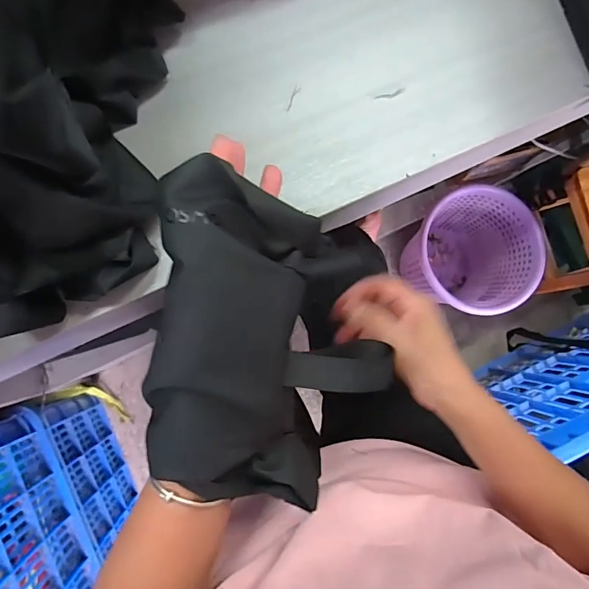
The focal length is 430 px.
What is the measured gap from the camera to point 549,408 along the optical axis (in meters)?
0.704

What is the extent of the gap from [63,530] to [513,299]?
0.941m

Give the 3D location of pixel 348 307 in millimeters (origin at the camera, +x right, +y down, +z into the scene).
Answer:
(51, 12, 402)

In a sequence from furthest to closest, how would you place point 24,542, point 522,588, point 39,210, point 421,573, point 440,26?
point 24,542 > point 440,26 > point 39,210 > point 421,573 > point 522,588

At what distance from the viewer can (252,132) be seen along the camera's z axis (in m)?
0.408

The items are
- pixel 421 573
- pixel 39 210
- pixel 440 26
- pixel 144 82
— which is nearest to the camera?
pixel 421 573

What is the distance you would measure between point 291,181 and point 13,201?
8.80 inches

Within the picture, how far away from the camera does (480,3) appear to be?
1.438 ft

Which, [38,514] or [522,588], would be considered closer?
[522,588]

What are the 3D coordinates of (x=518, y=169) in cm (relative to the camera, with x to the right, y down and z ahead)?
(51.0, -28.5, 94.6)

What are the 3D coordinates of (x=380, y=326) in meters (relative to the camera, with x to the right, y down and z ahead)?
(0.078, 0.029, 0.382)

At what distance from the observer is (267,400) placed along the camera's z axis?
0.277m

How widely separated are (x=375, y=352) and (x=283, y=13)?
1.147 feet

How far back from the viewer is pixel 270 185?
31.4 centimetres

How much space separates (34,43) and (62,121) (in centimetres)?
5.0

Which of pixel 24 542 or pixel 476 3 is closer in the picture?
pixel 476 3

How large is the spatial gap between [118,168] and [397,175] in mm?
257

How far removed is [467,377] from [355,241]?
0.238 meters

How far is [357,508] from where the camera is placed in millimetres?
336

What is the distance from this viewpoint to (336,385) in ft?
1.010

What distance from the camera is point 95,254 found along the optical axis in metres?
0.354

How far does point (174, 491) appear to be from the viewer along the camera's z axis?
11.58 inches
